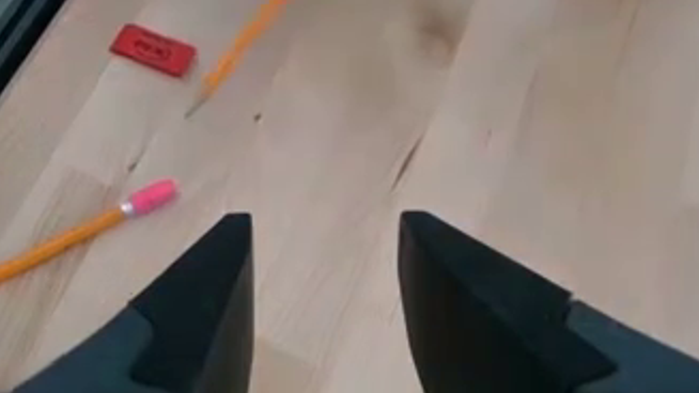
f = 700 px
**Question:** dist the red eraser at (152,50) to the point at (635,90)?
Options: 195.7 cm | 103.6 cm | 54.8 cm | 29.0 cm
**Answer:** 29.0 cm

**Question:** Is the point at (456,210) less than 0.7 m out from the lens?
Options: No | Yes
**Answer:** Yes

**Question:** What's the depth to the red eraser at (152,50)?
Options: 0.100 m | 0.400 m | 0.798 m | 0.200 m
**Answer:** 0.400 m

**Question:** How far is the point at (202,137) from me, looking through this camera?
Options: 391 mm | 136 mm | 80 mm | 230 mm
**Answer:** 391 mm

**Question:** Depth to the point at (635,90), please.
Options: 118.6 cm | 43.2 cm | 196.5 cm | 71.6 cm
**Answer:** 43.2 cm

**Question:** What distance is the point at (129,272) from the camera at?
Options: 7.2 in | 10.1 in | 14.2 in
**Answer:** 14.2 in

